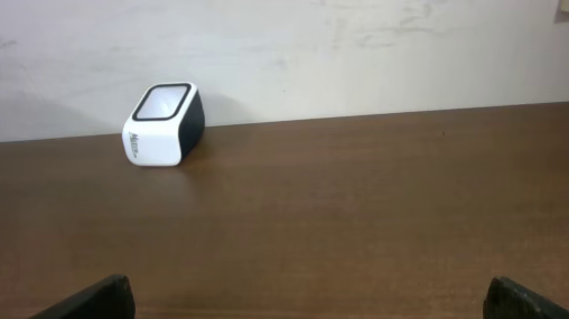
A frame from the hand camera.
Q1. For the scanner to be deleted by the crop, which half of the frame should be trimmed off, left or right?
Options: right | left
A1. left

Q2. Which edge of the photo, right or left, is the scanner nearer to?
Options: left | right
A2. left

